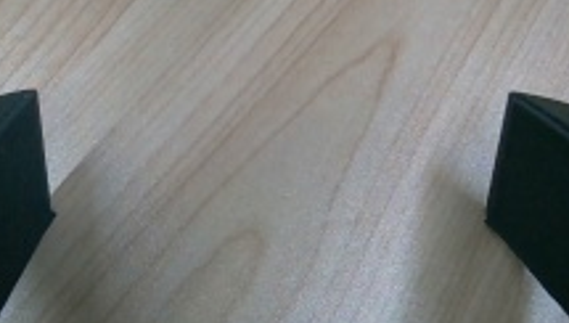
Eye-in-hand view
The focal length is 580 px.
Pixel (x=202, y=321): more than 20cm from the lens or not?
Answer: no
What depth does the camera see pixel (x=11, y=51) at? Answer in a sentence.
Answer: The picture puts pixel (x=11, y=51) at a depth of 11.0cm.
Less than 5.8cm between the lens and pixel (x=38, y=242)?
Answer: no
how far between pixel (x=202, y=321) and pixel (x=38, y=242)
Answer in a sentence.
Answer: The distance from pixel (x=202, y=321) to pixel (x=38, y=242) is 3.0cm.
Has pixel (x=321, y=221) got more than 20cm of space between it and the camera?
Answer: no
Between pixel (x=321, y=221) and pixel (x=11, y=51), how far is it? Answer in a sentence.
Answer: The 3D distance between pixel (x=11, y=51) and pixel (x=321, y=221) comes to 7.0cm.
What depth does the camera see pixel (x=247, y=109) at? Answer in a sentence.
Answer: From the viewpoint of this photo, pixel (x=247, y=109) is 11.0cm away.
Is pixel (x=498, y=48) farther from the camera than pixel (x=318, y=297)?
Answer: yes
